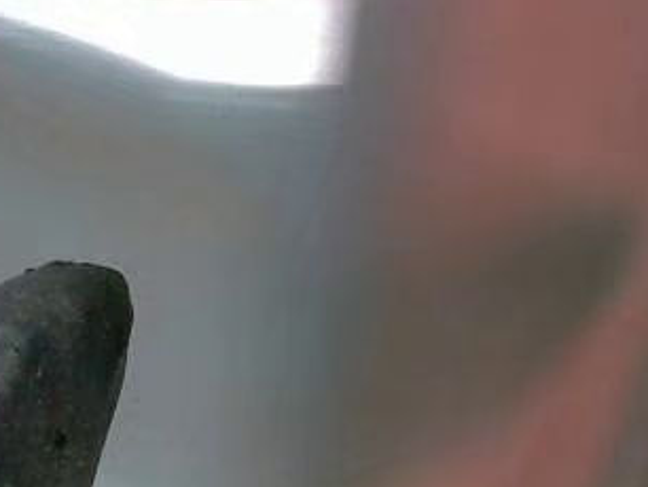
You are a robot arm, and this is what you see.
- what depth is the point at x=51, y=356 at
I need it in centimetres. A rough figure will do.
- 8 cm
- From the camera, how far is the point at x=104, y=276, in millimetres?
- 96 mm
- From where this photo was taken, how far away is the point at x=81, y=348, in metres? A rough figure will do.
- 0.08 m
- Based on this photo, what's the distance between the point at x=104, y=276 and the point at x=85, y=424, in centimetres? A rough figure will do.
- 2 cm
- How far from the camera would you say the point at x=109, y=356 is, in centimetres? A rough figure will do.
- 9 cm
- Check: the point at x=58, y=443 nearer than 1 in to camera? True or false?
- False
